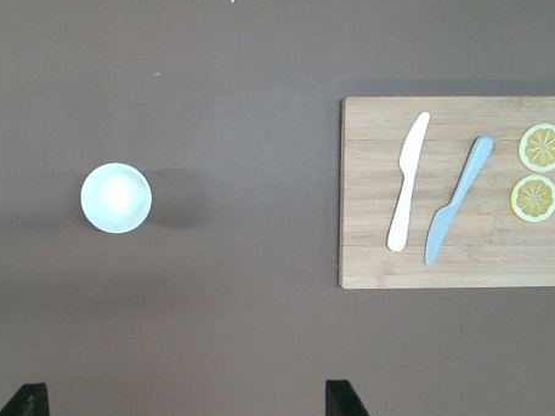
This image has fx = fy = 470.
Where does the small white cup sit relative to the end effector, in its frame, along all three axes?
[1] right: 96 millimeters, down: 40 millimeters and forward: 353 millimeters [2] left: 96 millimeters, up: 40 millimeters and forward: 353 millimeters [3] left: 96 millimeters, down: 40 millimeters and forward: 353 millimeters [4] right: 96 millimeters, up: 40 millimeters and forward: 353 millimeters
2
